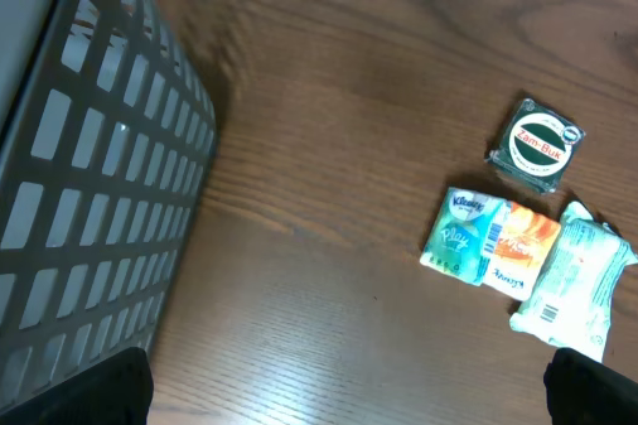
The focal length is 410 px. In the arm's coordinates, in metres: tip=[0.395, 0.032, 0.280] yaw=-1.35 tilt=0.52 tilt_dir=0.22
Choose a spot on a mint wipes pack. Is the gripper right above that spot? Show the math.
Mint wipes pack: pixel (571, 284)
Where the gripper would land: (344, 284)
Offset right in the picture: about 0.195 m
Offset up in the picture: about 0.003 m
Picture right, in the arm's axes = (cos(yaw), sin(yaw)) = (cos(-1.35), sin(-1.35)) = (0.219, -0.976)
Picture up, in the arm's axes = (-sin(yaw), cos(yaw)) = (0.976, 0.219)
Move = offset right * picture right + offset up * picture up = 0.195 * (0.219, -0.976) + 0.003 * (0.976, 0.219) = (0.046, -0.190) m
Target = tip + move = (0.395, 0.032) + (0.046, -0.190) = (0.441, -0.158) m
Length of the move = sqrt(0.046^2 + (-0.190)^2) = 0.195 m
Lined up (within 0.02 m)? 0.195 >= 0.02, so no
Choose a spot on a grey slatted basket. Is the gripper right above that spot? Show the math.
Grey slatted basket: pixel (53, 203)
Where the gripper would land: (344, 284)
Offset right in the picture: about -0.121 m
Offset up in the picture: about 0.048 m
Picture right, in the arm's axes = (cos(yaw), sin(yaw)) = (cos(-1.35), sin(-1.35)) = (0.219, -0.976)
Picture up, in the arm's axes = (-sin(yaw), cos(yaw)) = (0.976, 0.219)
Move = offset right * picture right + offset up * picture up = -0.121 * (0.219, -0.976) + 0.048 * (0.976, 0.219) = (0.020, 0.129) m
Target = tip + move = (0.395, 0.032) + (0.020, 0.129) = (0.415, 0.161) m
Length of the move = sqrt(0.020^2 + 0.129^2) = 0.131 m
Lined up (within 0.02 m)? 0.131 >= 0.02, so no
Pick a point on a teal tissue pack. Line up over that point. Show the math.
Teal tissue pack: pixel (458, 233)
Where the gripper would land: (344, 284)
Offset right in the picture: about 0.095 m
Offset up in the picture: about 0.045 m
Picture right, in the arm's axes = (cos(yaw), sin(yaw)) = (cos(-1.35), sin(-1.35)) = (0.219, -0.976)
Picture up, in the arm's axes = (-sin(yaw), cos(yaw)) = (0.976, 0.219)
Move = offset right * picture right + offset up * picture up = 0.095 * (0.219, -0.976) + 0.045 * (0.976, 0.219) = (0.065, -0.083) m
Target = tip + move = (0.395, 0.032) + (0.065, -0.083) = (0.460, -0.051) m
Length of the move = sqrt(0.065^2 + (-0.083)^2) = 0.105 m
Lined up to begin with (within 0.02 m)? 0.105 >= 0.02, so no
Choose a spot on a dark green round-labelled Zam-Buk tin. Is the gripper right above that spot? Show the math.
Dark green round-labelled Zam-Buk tin: pixel (537, 141)
Where the gripper would land: (344, 284)
Offset right in the picture: about 0.170 m
Offset up in the picture: about 0.127 m
Picture right, in the arm's axes = (cos(yaw), sin(yaw)) = (cos(-1.35), sin(-1.35)) = (0.219, -0.976)
Picture up, in the arm's axes = (-sin(yaw), cos(yaw)) = (0.976, 0.219)
Move = offset right * picture right + offset up * picture up = 0.170 * (0.219, -0.976) + 0.127 * (0.976, 0.219) = (0.161, -0.138) m
Target = tip + move = (0.395, 0.032) + (0.161, -0.138) = (0.556, -0.106) m
Length of the move = sqrt(0.161^2 + (-0.138)^2) = 0.212 m
Lined up (within 0.02 m)? 0.212 >= 0.02, so no
